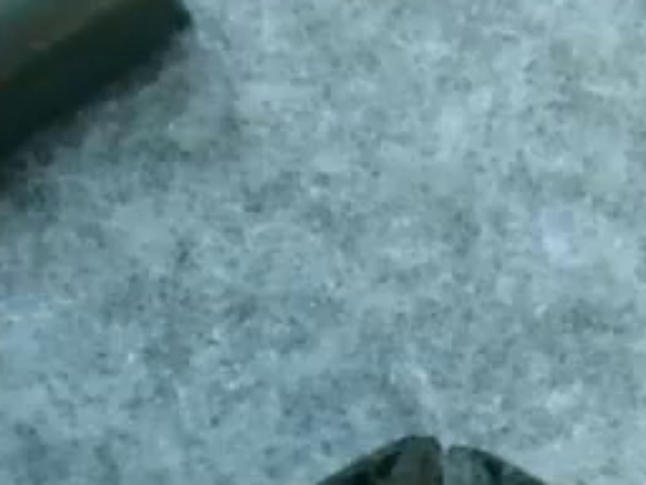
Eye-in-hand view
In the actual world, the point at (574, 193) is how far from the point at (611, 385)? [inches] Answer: My estimate is 1.0 inches.
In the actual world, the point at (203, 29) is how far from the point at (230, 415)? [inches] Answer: My estimate is 1.9 inches.
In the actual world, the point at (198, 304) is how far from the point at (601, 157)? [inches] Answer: My estimate is 2.1 inches.
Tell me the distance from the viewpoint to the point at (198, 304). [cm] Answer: Estimated at 14.4 centimeters.
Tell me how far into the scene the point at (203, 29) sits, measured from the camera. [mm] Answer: Roughly 150 millimeters.
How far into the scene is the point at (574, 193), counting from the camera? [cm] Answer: About 13.8 centimeters from the camera.
